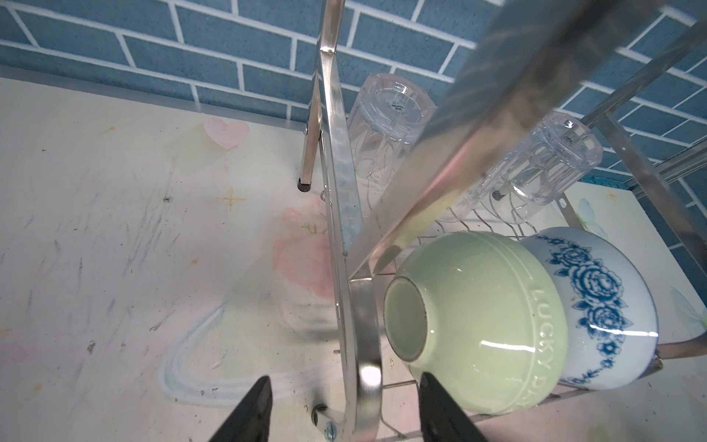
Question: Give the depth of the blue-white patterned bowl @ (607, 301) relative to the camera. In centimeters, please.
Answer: 15.2 cm

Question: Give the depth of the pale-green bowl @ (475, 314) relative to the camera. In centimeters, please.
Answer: 12.8 cm

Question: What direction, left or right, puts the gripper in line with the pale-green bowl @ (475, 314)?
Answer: right

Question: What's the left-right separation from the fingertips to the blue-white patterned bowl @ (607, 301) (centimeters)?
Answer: 16.3 cm to the right

